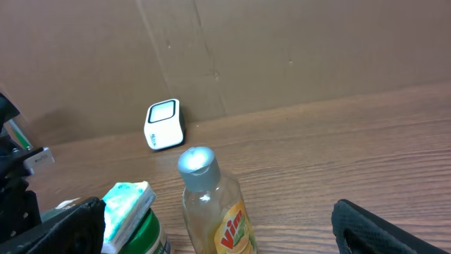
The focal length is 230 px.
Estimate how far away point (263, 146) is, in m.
0.470
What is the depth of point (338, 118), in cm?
48.6
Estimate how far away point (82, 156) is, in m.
0.668
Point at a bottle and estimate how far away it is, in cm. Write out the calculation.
Position in the image: (215, 214)
Opposite edges: (183, 213), (241, 195)
Apparent span = sqrt((241 - 183)^2 + (213 - 195)^2) = 61 px
Actual span: about 5.1 cm
Distance = focal length * actual span / apparent span = 230 * 5.1 / 61 = 19.2 cm
